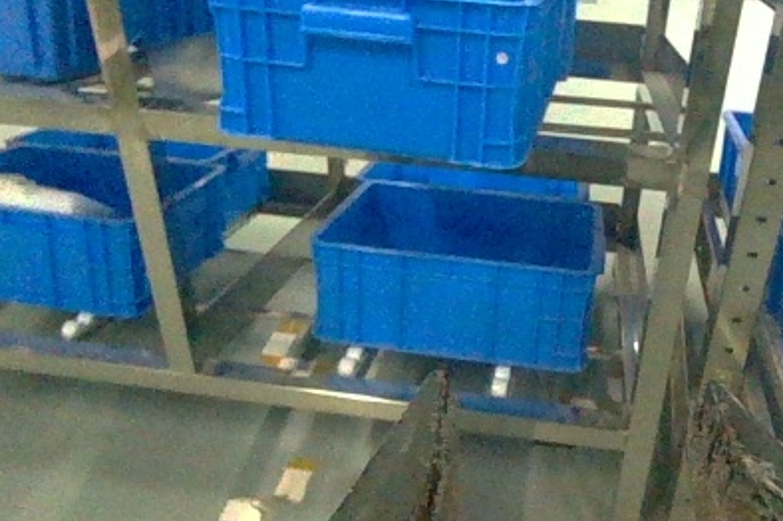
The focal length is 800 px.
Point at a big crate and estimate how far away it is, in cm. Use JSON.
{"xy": [432, 271], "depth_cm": 115.0}
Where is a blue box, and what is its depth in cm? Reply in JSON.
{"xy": [74, 263], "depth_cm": 123.5}
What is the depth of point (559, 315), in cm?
115.2
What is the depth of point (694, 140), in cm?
85.3
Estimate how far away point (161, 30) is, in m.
1.218
